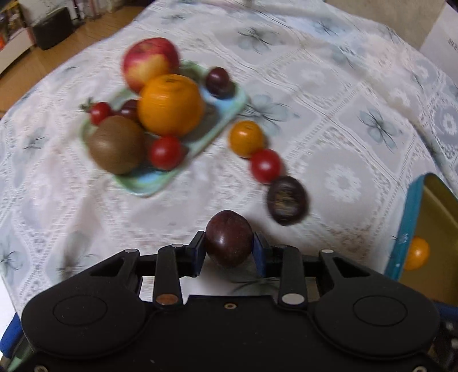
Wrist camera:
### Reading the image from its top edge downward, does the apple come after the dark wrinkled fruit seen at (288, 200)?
No.

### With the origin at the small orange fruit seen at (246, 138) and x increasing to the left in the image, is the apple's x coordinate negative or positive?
Positive.

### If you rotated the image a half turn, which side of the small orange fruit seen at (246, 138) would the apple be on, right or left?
Right.

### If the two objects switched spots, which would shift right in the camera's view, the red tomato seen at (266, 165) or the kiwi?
The kiwi.

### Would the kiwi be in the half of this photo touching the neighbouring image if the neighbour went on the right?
No.

